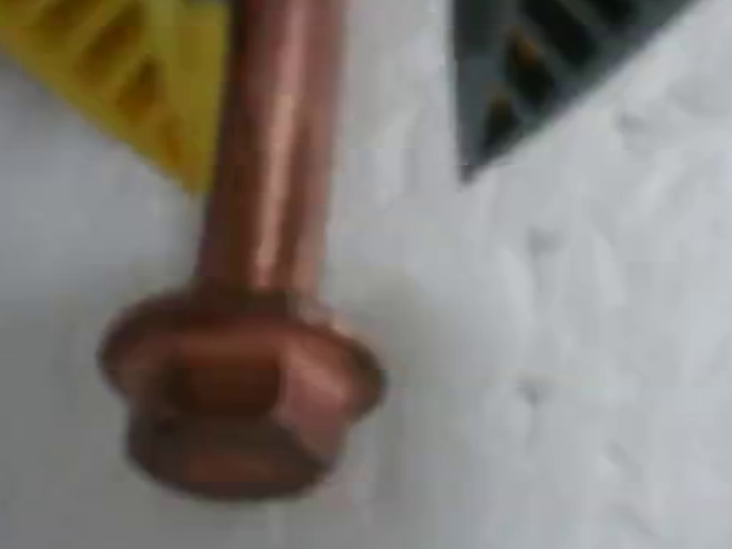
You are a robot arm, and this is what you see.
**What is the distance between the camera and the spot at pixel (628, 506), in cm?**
13.6

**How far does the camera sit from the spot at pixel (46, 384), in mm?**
135

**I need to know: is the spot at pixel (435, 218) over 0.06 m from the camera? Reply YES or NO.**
YES

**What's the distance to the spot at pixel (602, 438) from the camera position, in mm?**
133

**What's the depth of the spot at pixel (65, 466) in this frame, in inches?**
5.5

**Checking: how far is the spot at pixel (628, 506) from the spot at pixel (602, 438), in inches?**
0.6

